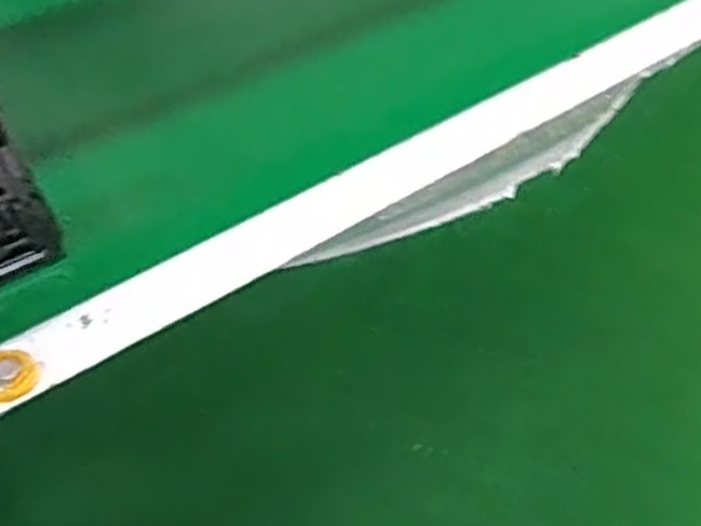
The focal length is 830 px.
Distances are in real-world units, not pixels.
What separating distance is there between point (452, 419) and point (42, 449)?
0.217m

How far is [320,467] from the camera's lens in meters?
0.446

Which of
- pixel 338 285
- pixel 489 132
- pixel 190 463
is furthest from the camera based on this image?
pixel 489 132

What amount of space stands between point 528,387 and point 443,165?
0.183 metres

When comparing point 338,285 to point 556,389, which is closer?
point 556,389

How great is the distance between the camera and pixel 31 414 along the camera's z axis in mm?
480

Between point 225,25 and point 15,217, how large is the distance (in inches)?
11.58

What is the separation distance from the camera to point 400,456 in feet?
1.449

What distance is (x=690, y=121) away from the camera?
58.0cm

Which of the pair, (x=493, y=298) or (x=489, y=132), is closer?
(x=493, y=298)

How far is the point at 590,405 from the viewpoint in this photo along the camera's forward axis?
0.454 metres

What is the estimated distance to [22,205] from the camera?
19.93 inches

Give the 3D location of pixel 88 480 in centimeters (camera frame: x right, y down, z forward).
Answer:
(-13.3, 11.4, 45.2)

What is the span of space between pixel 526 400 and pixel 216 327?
7.39 inches

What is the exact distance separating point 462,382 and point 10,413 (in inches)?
9.66

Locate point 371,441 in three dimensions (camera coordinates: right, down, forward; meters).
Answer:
(0.013, 0.097, 0.449)

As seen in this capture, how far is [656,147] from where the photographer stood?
22.30 inches

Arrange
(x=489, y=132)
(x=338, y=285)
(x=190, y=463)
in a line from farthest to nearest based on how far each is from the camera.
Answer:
(x=489, y=132) → (x=338, y=285) → (x=190, y=463)

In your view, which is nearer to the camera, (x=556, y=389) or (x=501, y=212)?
(x=556, y=389)

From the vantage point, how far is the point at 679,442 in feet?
1.422

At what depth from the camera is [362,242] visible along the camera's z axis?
1.759ft

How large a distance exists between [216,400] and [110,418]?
5.6cm

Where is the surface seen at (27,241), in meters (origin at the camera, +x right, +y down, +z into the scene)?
(-0.185, -0.011, 0.530)
